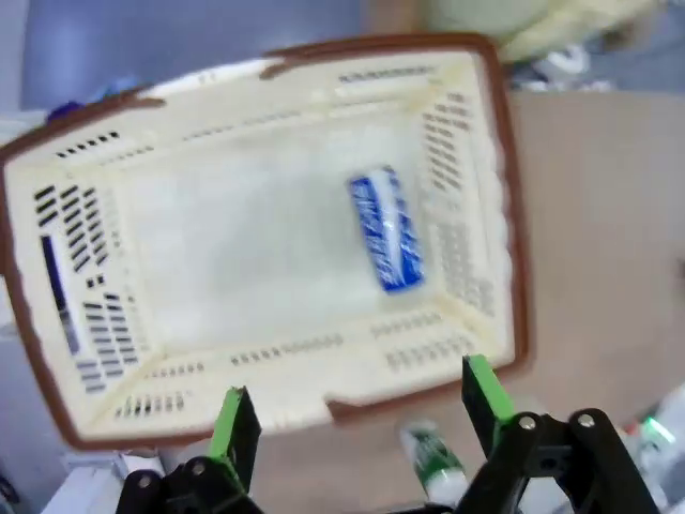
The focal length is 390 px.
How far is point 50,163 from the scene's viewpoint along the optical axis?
0.234 metres

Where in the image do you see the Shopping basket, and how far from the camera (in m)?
(514, 214), 0.242 m

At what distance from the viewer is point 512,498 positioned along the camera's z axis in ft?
0.219

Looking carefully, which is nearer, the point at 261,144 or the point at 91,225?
the point at 91,225

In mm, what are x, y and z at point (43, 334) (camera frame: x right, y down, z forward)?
(-220, 52, 232)

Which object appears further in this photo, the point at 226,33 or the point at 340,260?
the point at 226,33

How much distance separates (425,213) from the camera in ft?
1.388

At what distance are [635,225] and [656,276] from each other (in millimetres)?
125

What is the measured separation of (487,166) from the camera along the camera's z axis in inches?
9.70

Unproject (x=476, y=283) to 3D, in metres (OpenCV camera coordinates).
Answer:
(0.122, 0.015, 0.319)

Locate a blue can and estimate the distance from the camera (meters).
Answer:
[387, 232], 0.421 meters

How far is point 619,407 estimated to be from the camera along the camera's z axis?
0.562 metres

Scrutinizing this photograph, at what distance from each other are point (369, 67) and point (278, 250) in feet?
0.790

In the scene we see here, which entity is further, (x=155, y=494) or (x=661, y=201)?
(x=661, y=201)

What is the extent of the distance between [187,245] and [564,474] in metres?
0.406

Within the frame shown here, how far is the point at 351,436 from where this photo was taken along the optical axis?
18.65 inches

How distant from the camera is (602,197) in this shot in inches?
18.95

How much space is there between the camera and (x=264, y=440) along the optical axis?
0.456m

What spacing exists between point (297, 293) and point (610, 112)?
1.779 ft
